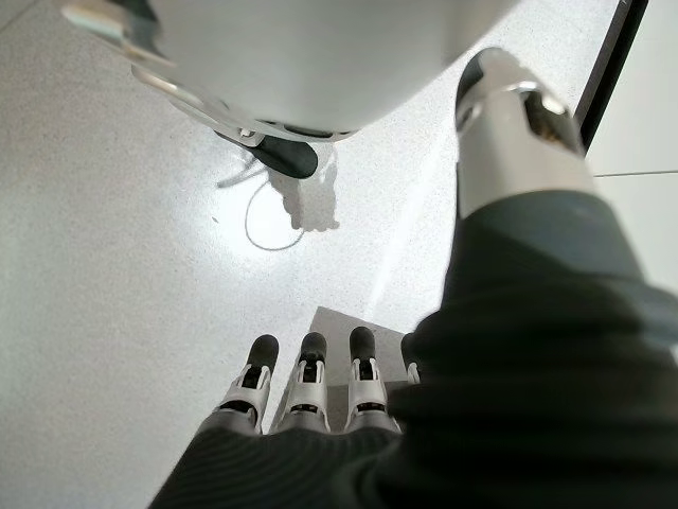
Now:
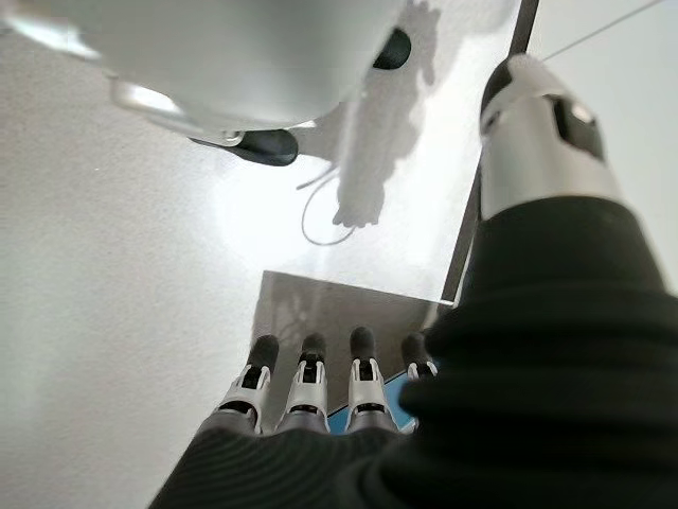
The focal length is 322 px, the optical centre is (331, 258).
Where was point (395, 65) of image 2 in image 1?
hidden
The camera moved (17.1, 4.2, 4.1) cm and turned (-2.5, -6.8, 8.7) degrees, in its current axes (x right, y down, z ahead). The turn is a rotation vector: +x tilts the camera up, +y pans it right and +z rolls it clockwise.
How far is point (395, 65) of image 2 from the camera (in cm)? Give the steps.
In image 1: hidden, so can't triangulate
Estimated depth ~ 45.6 cm
